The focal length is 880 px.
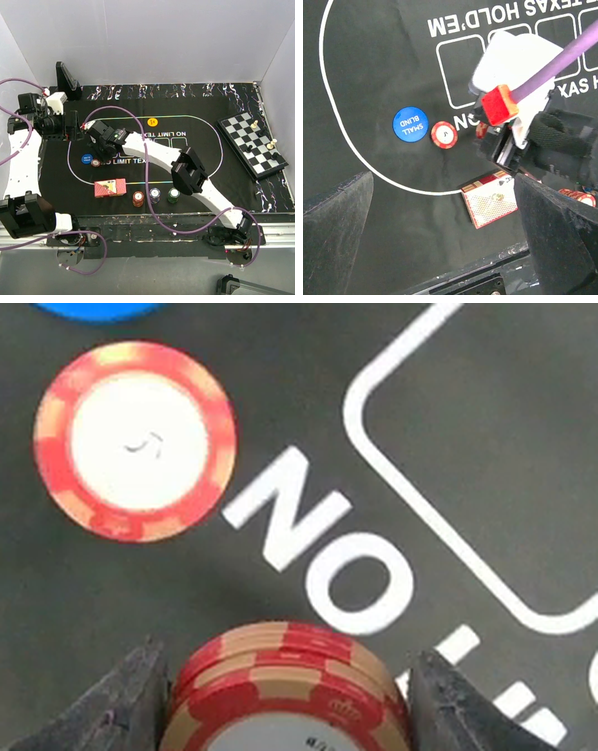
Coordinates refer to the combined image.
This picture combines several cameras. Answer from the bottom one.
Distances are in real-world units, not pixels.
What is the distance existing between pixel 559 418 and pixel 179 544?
0.084 m

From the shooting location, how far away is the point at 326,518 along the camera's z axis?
7.38 inches

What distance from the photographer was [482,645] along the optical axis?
0.629 ft

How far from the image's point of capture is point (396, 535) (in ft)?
0.614

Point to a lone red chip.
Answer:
[134,439]

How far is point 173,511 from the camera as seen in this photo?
18.1 cm

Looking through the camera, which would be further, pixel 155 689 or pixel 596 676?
pixel 596 676

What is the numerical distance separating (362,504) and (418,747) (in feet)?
0.212

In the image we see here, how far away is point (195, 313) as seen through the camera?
0.179 m

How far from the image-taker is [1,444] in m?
0.189

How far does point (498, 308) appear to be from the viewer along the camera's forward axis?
174mm

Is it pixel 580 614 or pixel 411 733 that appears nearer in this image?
pixel 411 733

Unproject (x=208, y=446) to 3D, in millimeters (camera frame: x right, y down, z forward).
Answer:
(-18, -16, 178)

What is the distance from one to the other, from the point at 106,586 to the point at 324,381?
0.067 metres

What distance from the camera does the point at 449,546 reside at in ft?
0.613

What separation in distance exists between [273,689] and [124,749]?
0.087 ft

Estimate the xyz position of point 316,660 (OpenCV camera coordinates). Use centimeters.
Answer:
(0.2, 2.0, 12.8)
